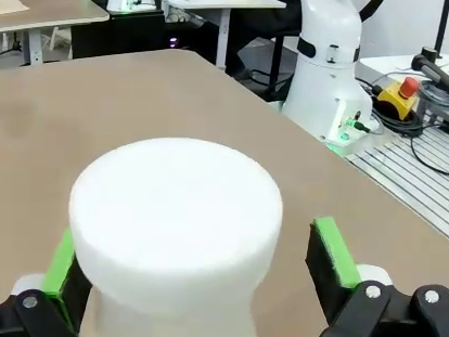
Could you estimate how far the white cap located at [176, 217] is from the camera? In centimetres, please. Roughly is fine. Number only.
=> 8
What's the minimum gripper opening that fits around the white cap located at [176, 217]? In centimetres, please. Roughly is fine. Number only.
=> 5
